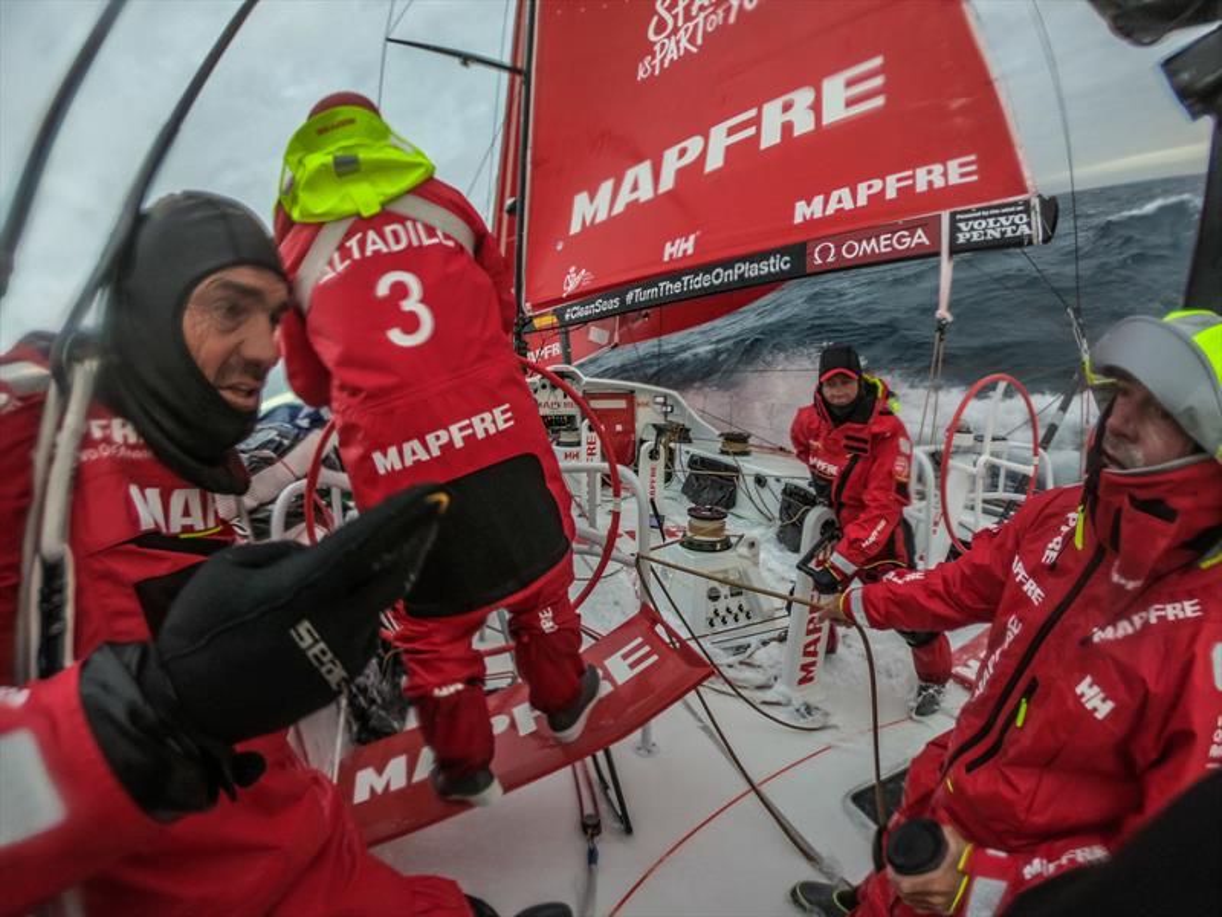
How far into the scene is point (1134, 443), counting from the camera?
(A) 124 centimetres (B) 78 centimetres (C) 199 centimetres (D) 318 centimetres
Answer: A
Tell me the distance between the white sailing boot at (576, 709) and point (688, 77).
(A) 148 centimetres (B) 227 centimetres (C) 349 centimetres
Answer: B
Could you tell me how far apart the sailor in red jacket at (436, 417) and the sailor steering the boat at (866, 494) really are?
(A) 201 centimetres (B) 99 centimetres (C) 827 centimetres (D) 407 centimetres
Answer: A
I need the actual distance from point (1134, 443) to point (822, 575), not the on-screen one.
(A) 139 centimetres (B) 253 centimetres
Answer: A
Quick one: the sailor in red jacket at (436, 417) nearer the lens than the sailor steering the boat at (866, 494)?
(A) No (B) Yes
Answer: B
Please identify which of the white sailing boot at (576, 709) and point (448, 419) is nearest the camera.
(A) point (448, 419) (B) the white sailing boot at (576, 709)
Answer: A
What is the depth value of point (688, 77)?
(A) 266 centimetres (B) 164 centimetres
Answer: A
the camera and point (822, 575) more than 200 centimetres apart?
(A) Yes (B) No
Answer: A
